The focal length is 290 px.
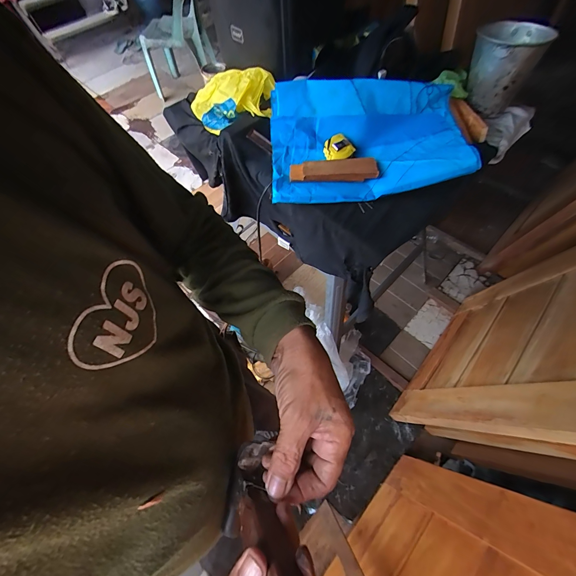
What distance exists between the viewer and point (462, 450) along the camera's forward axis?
105.5 cm

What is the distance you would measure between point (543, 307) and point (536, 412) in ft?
1.365

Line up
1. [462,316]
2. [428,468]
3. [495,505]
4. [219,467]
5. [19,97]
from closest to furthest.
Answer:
1. [19,97]
2. [219,467]
3. [495,505]
4. [428,468]
5. [462,316]

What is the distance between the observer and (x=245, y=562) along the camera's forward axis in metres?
0.185

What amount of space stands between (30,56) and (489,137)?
0.815m

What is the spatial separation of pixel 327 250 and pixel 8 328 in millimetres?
646

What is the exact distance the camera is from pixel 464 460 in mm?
1031

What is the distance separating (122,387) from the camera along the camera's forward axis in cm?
19.6

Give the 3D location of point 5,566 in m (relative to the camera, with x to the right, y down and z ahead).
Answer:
(-0.133, 0.131, 0.138)

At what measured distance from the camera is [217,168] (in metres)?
0.758

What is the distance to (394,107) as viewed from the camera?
2.162 feet

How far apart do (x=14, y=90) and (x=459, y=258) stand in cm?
176.1

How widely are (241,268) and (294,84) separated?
0.537m

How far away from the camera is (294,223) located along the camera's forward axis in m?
0.749

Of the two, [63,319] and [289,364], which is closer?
[63,319]

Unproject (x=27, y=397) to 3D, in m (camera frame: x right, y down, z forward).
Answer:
(-0.130, 0.055, 0.146)

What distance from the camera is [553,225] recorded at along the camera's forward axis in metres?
1.119

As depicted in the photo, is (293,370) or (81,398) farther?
(293,370)

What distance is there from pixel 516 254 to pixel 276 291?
1.458m

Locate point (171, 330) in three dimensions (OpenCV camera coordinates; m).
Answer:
(-0.098, 0.036, 0.246)

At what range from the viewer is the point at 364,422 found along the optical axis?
1199 mm

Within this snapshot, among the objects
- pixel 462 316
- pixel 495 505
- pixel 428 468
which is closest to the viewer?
pixel 495 505
